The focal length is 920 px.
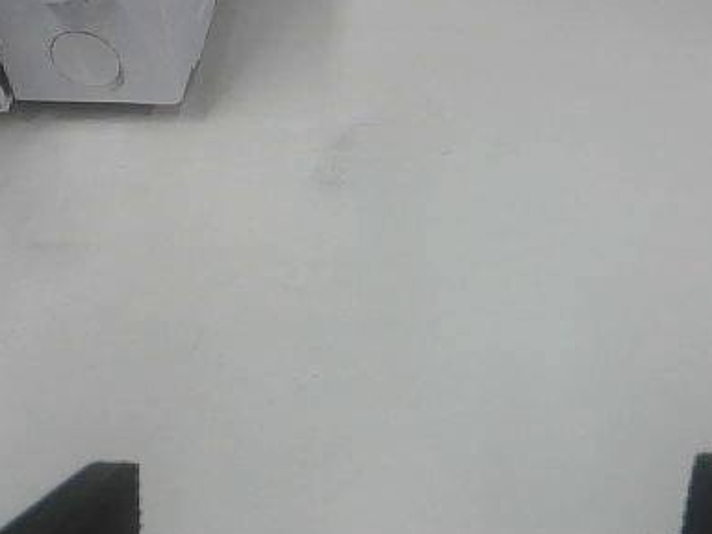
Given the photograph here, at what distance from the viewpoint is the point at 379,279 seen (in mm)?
454

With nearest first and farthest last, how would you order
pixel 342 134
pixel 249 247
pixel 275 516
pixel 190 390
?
pixel 275 516
pixel 190 390
pixel 249 247
pixel 342 134

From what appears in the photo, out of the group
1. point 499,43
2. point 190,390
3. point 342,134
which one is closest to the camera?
point 190,390

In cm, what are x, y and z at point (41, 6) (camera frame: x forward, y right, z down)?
(47.9, -15.6, -13.0)

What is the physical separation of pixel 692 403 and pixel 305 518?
6.91 inches

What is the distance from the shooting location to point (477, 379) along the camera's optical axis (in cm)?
41.2

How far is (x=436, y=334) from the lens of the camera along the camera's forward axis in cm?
43.1

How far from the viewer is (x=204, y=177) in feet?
1.66

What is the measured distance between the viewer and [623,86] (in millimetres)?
550

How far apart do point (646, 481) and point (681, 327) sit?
86 millimetres

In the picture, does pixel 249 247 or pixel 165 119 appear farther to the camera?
pixel 165 119

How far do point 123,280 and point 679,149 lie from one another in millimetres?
307

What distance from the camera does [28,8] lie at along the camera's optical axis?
0.48 metres

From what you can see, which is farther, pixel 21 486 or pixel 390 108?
pixel 390 108

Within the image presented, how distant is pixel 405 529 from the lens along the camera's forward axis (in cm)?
36.7

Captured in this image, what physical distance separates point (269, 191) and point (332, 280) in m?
0.07

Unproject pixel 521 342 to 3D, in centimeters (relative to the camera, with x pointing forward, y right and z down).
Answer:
(42.5, 7.7, 3.5)

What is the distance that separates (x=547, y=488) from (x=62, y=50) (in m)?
0.33

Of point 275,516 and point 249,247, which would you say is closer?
point 275,516

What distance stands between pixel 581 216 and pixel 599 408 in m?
0.12

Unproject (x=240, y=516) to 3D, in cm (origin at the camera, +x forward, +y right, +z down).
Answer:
(37.4, -4.6, 10.0)

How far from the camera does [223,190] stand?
50.0cm

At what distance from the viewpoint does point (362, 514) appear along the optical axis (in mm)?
372
